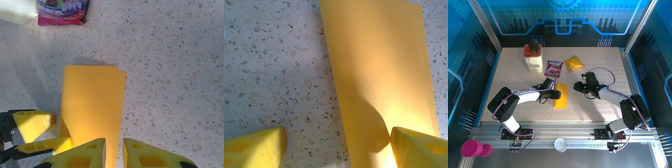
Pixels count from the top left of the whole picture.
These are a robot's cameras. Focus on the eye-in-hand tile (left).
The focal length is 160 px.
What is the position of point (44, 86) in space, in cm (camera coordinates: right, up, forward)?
(-12.6, -0.5, 29.3)

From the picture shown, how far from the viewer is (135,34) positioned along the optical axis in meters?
0.178

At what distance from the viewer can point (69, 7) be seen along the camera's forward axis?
0.743 ft

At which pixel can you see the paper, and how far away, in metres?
[93,98], 0.199 metres

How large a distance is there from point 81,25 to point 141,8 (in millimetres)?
101

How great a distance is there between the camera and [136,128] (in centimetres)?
16.9

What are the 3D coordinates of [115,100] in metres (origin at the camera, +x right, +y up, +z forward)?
(0.004, -0.020, 0.187)

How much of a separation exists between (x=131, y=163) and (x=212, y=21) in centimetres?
13.3

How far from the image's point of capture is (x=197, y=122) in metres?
0.134

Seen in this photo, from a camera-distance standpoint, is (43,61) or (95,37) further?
(43,61)

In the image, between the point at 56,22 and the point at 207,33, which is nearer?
the point at 207,33

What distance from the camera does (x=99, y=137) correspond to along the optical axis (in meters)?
0.194

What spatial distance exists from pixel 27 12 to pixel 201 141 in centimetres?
36.3

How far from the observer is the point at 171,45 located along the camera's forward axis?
0.498 ft

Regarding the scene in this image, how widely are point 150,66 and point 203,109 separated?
0.212 feet

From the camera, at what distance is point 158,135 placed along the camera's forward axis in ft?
0.506

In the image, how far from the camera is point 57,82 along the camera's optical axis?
0.268 meters

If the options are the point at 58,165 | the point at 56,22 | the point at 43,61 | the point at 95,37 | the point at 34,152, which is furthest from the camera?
the point at 43,61
